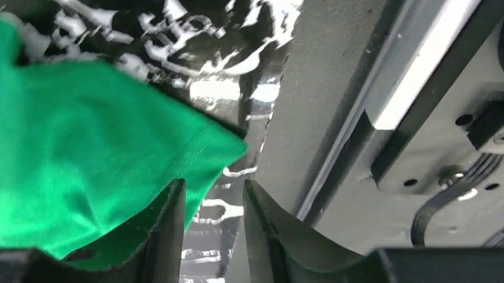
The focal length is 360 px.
### How far are the tips of the gripper jaws from the metal rail at pixel (415, 75), in millimetres?
88

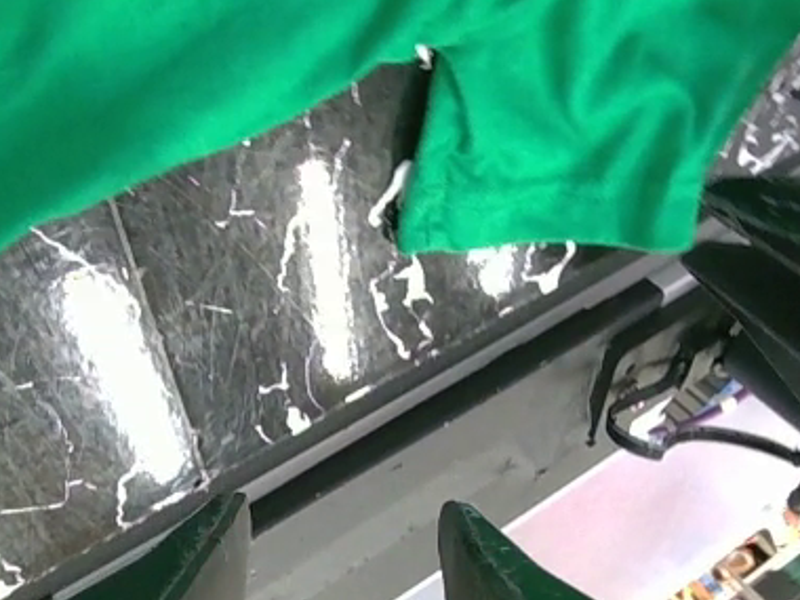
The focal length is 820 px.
### How far are the tips of the gripper jaws from the green t-shirt at pixel (100, 85), in millimetres?
89

